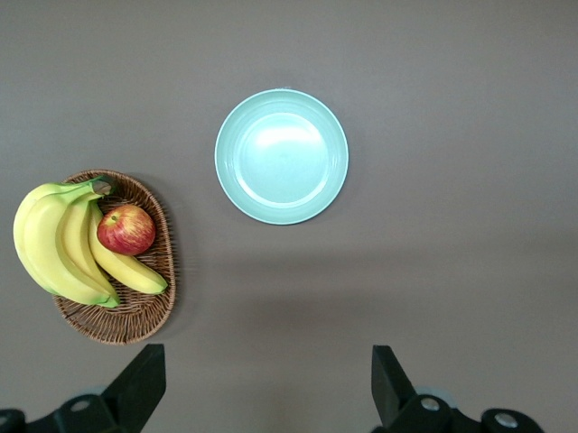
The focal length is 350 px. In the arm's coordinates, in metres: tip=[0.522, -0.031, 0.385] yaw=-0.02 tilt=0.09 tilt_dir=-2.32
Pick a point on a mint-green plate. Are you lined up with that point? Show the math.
Mint-green plate: pixel (282, 155)
Where the gripper would land: (300, 223)
Error right in the image ≈ -0.026 m
Error up in the image ≈ 0.102 m
Image right, in the arm's axes = (cos(yaw), sin(yaw)) = (cos(-0.02), sin(-0.02)) = (1.000, -0.020)
Image up, in the arm's axes = (-sin(yaw), cos(yaw)) = (0.020, 1.000)
Move = error right * image right + error up * image up = -0.026 * (1.000, -0.020) + 0.102 * (0.020, 1.000) = (-0.024, 0.103) m
New position = tip + move = (0.522, -0.031) + (-0.024, 0.103) = (0.498, 0.072) m
Distance to move = sqrt((-0.024)^2 + 0.103^2) = 0.106 m
Lined up (within 0.02 m)? 0.106 >= 0.02, so no
